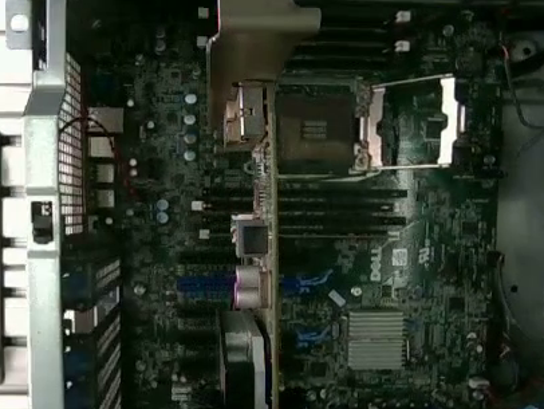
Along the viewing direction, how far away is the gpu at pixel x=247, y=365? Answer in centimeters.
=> That's 13.6cm.
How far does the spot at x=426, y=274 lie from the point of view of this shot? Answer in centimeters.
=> Depth: 41.6cm.
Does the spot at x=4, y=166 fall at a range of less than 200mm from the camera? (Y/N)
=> N
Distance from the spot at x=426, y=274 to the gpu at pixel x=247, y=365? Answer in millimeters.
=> 306mm or so.
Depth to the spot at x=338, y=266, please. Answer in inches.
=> 16.0in from the camera.
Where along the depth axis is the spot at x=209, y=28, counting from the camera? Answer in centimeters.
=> Depth: 38.7cm.
